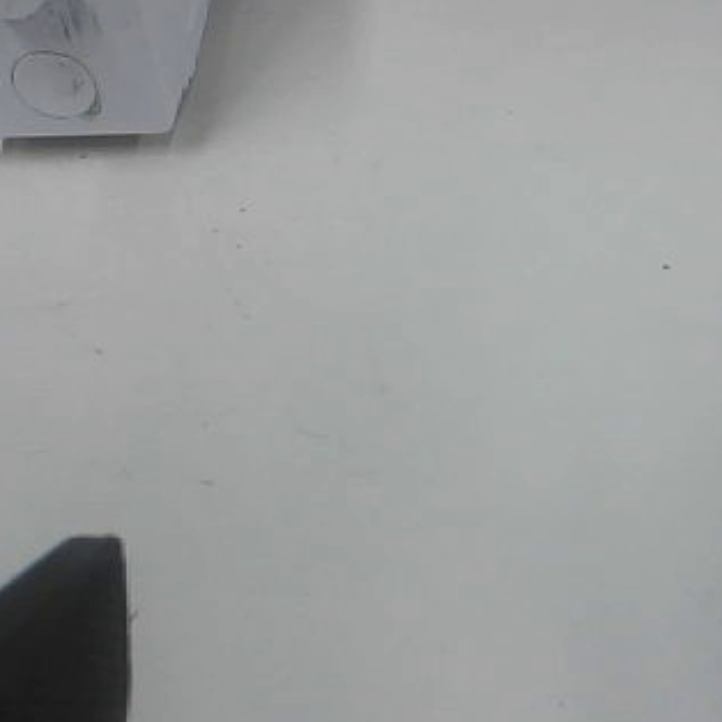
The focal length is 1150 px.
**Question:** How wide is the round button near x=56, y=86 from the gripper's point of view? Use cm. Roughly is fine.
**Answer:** Approx. 3 centimeters

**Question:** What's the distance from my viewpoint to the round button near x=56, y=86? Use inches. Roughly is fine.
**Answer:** Approx. 20 inches

